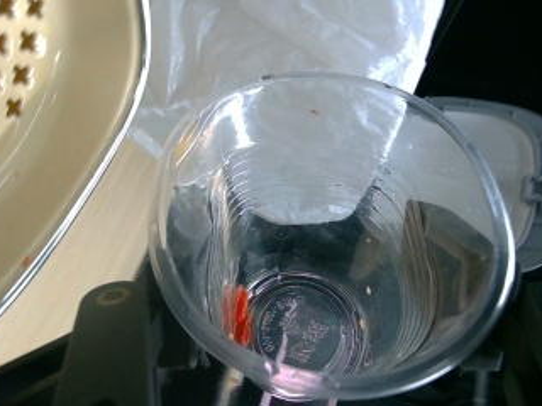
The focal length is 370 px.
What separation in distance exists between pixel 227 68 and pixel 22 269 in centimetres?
28.8

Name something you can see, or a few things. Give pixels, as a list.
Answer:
- cup (329, 246)

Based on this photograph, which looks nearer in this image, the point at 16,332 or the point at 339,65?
the point at 16,332

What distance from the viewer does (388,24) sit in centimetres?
33.1

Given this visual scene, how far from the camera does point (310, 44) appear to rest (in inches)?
14.84

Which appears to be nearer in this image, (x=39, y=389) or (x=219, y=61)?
(x=39, y=389)

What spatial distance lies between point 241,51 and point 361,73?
12.8cm

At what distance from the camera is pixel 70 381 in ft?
0.164

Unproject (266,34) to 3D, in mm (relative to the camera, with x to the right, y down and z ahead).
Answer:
(-4, -170, 371)

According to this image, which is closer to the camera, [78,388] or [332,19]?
[78,388]

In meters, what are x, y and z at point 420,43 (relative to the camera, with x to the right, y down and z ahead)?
(0.147, -0.158, 0.356)

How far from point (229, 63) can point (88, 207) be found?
0.206m

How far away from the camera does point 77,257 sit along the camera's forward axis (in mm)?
387

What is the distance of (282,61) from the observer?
0.385 m

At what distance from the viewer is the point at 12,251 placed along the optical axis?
6.96 inches

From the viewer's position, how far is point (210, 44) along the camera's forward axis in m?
0.382

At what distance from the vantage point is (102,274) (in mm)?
455

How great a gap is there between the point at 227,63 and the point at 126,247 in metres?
0.275
